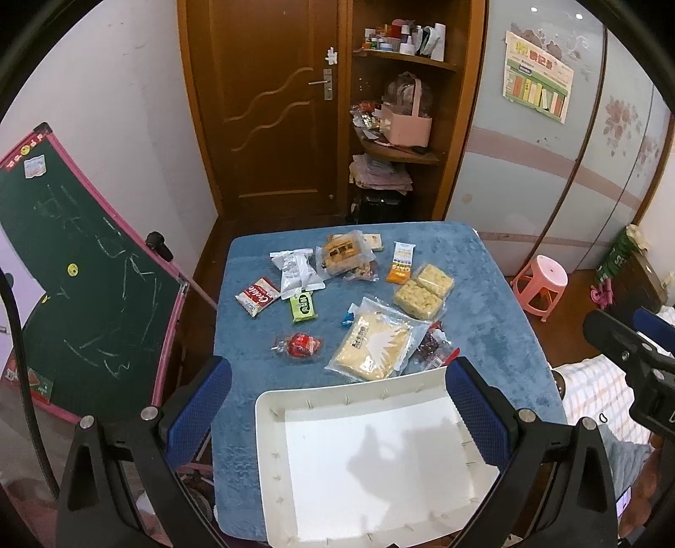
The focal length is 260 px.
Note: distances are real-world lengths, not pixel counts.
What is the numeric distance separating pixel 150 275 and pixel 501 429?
2.526 feet

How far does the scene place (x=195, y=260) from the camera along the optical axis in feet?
4.514

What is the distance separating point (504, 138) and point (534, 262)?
774mm

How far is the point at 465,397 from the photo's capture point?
0.089 metres

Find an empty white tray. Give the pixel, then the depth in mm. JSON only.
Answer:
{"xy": [270, 405], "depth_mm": 340}

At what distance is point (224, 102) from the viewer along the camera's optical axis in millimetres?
1096

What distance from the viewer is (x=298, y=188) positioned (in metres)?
1.629

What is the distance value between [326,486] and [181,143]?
1539mm

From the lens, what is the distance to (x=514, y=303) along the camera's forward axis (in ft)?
1.660

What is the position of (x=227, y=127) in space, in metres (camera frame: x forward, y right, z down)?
(1.221, -0.635, -0.936)

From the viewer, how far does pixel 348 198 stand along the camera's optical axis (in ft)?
5.517

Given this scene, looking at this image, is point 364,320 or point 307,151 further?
point 307,151

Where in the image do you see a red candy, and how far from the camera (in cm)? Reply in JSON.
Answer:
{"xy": [301, 345], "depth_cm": 42.3}

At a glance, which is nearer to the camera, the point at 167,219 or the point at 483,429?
the point at 483,429

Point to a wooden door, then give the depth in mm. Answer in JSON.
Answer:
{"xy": [270, 106], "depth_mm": 1162}

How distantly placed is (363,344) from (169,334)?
540 millimetres

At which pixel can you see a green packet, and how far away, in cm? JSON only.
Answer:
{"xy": [303, 306], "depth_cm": 49.0}

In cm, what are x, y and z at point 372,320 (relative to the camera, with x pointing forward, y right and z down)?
(44.2, 6.4, 5.9)

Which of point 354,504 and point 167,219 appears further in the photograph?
point 167,219

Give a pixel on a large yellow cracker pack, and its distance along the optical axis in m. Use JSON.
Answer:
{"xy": [373, 346], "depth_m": 0.417}

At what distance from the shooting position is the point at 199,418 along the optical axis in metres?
0.079

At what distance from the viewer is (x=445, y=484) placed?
0.292 meters

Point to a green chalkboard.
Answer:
[76,270]
